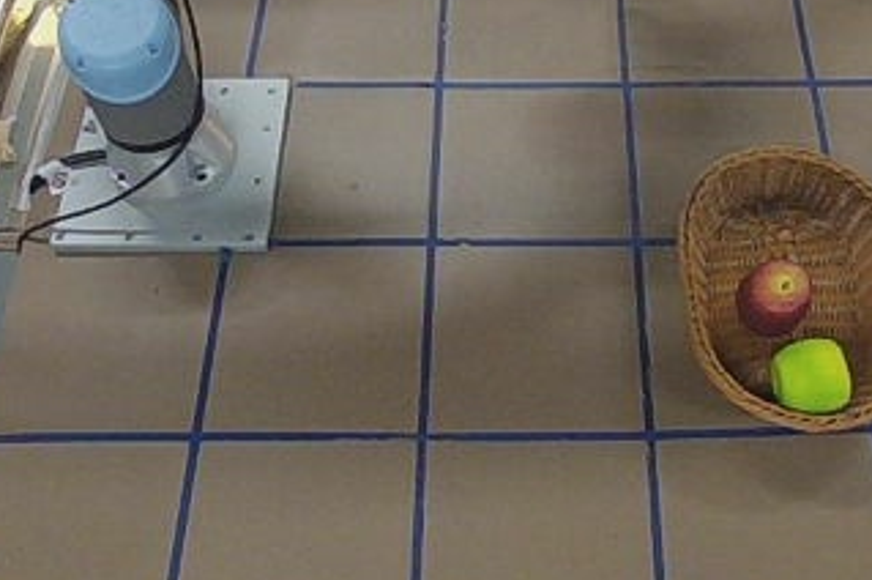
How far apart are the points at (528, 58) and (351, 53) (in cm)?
23.5
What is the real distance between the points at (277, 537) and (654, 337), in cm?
45.1
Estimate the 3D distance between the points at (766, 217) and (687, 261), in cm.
14.8
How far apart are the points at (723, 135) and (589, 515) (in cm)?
51.5
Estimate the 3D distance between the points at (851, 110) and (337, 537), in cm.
81.0
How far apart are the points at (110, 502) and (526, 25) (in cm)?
78.1
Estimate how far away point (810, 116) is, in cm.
126.9
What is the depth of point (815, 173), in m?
1.159
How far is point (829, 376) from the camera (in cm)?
99.4
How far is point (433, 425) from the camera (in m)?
1.070
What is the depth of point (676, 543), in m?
1.007
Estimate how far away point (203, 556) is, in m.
1.004
